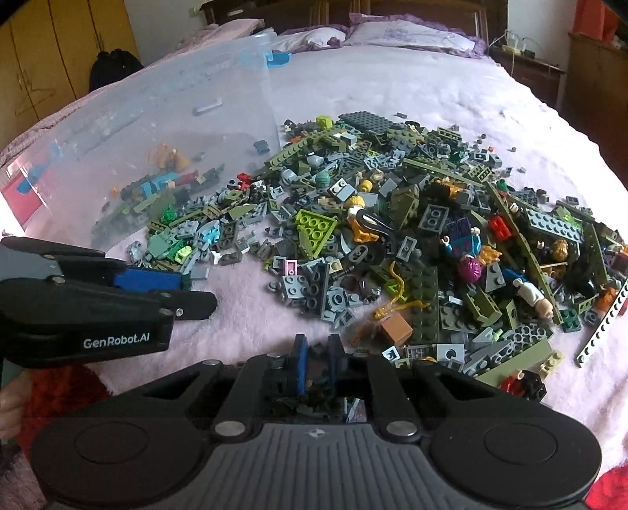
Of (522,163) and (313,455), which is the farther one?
(522,163)

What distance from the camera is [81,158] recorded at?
175 mm

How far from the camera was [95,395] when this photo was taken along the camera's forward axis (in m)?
0.146

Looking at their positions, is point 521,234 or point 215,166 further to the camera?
point 215,166

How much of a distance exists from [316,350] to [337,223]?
0.101 m

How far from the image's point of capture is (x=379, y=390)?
7.4 cm

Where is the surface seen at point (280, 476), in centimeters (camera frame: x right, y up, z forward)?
(-0.6, -3.5, 4.2)

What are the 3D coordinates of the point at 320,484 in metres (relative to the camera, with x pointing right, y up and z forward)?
(0.001, -0.036, 0.040)

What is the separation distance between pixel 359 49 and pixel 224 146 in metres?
1.226

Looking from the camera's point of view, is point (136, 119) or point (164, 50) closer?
point (136, 119)

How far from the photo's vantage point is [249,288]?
0.192m

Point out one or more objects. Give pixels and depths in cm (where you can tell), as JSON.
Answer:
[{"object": "lime wedge plate", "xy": [316, 228], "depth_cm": 21.0}, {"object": "pink bed cover", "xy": [392, 86], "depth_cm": 52.2}, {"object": "yellow wardrobe", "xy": [58, 51]}]

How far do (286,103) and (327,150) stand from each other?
285 millimetres

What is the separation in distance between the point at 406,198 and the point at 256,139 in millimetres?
156

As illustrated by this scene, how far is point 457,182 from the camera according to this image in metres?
0.214

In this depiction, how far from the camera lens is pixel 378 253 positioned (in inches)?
7.57

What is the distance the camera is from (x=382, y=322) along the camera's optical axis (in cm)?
15.3

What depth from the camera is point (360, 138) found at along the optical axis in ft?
1.012
